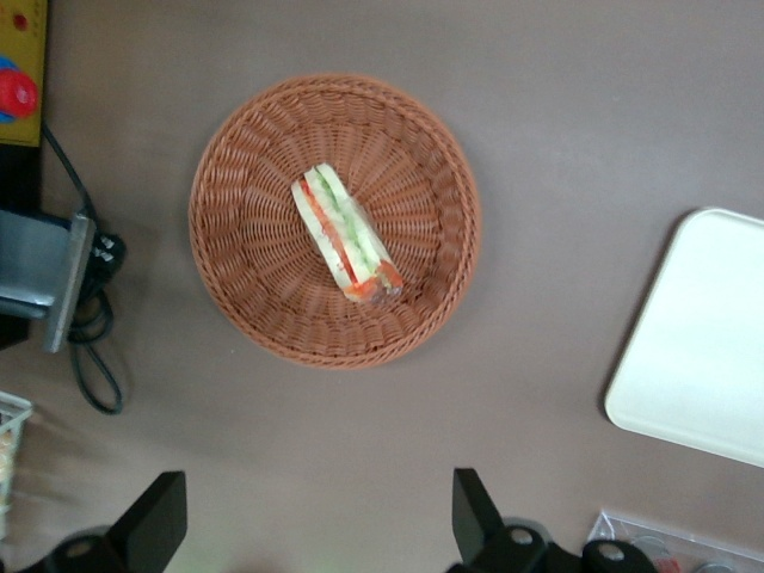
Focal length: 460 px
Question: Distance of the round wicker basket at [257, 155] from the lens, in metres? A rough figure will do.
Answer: 0.48 m, roughly.

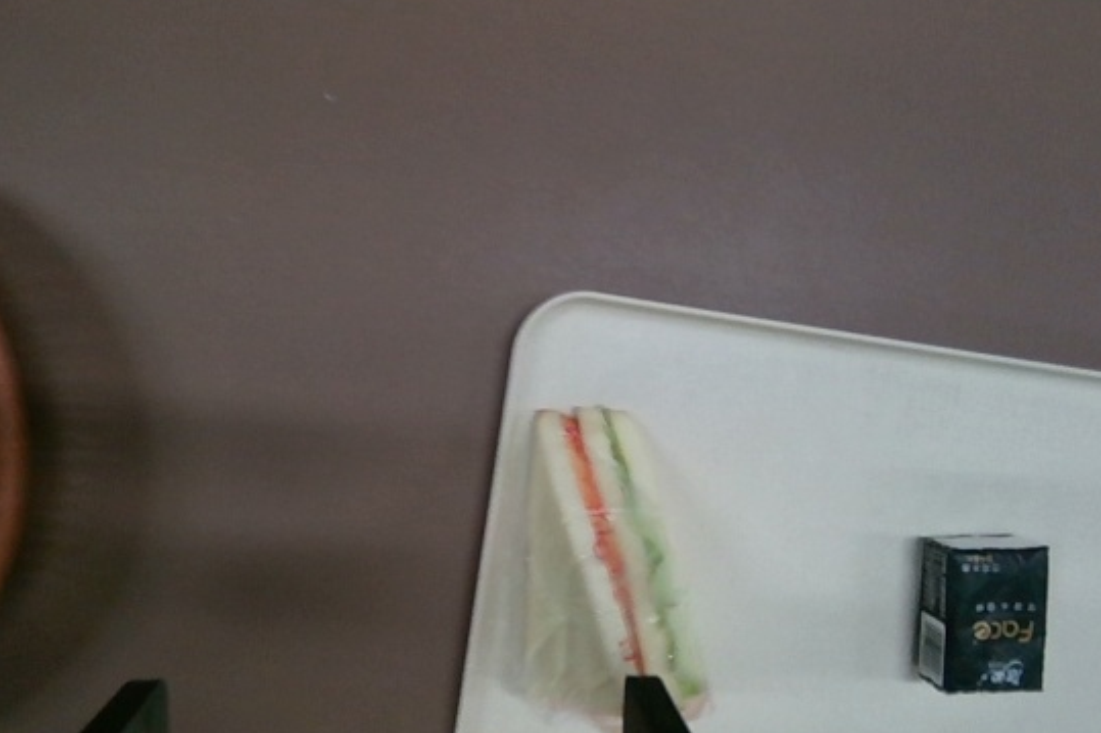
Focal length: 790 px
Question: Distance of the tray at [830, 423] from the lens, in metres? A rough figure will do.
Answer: 0.40 m, roughly.

